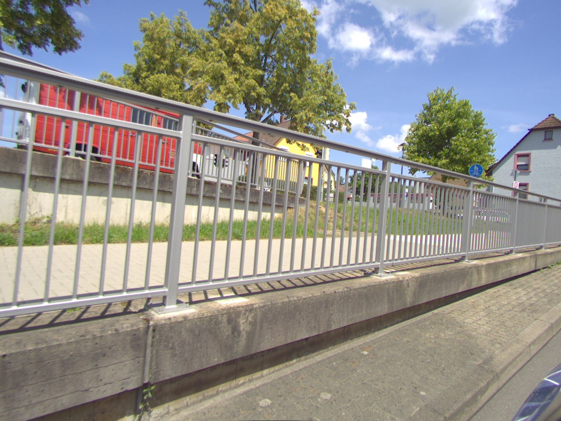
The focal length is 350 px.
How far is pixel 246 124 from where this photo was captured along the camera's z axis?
101 inches

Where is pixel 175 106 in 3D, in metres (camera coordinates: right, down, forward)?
(-0.67, -0.63, 2.19)

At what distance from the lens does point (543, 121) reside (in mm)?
33224

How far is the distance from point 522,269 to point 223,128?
22.6ft

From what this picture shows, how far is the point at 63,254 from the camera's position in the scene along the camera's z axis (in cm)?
418

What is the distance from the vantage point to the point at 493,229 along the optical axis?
6.26 meters

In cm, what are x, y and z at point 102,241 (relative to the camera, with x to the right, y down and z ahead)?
(-273, 45, 530)

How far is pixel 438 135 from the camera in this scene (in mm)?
21669

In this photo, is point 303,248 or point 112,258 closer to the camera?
point 112,258

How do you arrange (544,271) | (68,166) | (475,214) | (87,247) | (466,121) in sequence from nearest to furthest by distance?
1. (68,166)
2. (87,247)
3. (475,214)
4. (544,271)
5. (466,121)

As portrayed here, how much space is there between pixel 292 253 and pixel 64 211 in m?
3.82

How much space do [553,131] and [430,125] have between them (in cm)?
1994

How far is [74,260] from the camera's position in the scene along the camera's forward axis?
3901 mm

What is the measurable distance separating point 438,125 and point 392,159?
64.1 feet

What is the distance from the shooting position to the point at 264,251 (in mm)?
5601

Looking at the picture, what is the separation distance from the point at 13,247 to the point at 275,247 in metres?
3.71

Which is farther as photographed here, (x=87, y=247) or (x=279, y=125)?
(x=87, y=247)

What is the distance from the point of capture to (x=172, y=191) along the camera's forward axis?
6.96 metres

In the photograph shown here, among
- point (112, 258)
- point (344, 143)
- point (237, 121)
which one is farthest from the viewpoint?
point (112, 258)

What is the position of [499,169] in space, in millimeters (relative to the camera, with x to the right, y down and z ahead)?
(22214, -4026, 35699)

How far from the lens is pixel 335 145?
3248 millimetres

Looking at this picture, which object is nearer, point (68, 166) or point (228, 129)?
point (68, 166)

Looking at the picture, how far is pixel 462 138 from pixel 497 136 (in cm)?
254
